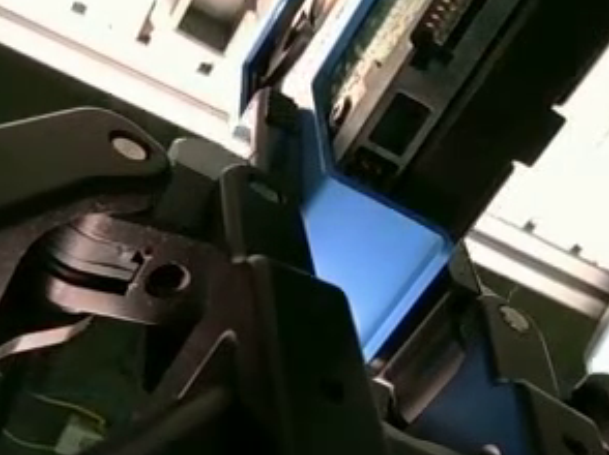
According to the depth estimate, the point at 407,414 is 0.127 m from the camera.
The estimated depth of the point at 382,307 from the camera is 0.131 m.
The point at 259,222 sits 0.110 m from the camera.
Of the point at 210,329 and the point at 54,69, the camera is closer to the point at 210,329.
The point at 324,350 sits 0.088 m from the camera.
